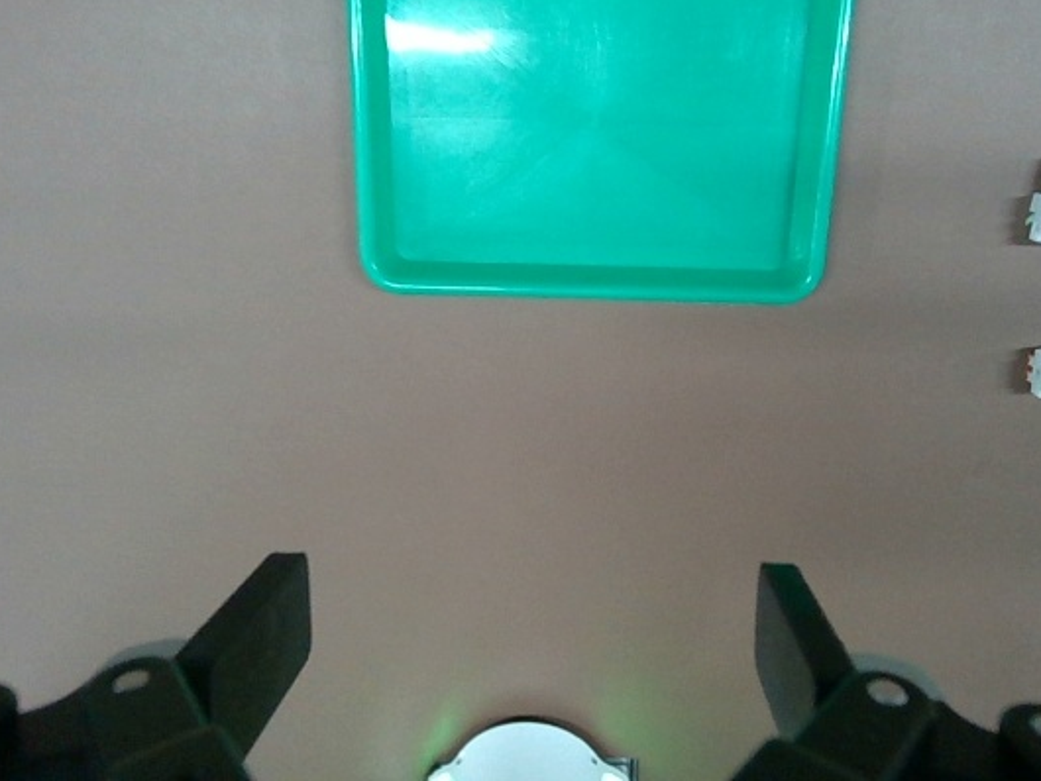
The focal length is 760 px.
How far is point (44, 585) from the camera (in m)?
0.660
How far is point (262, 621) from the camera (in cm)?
12.9
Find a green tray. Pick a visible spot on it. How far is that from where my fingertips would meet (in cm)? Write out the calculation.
Where the fingertips would meet: at (534, 606), depth ≈ 16.4 cm
Green tray: at (600, 104), depth ≈ 54.4 cm
Forward = object depth - fingertip depth = 54.4 - 16.4 = 38.0 cm
Right of the fingertips ≈ 2.3 cm
Down from the fingertips ≈ -21.5 cm
Straight-line distance = sqrt(forward^2 + right^2 + down^2) = sqrt(38.0^2 + 2.3^2 + (-21.5)^2) = 43.7 cm
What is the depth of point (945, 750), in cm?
9.9
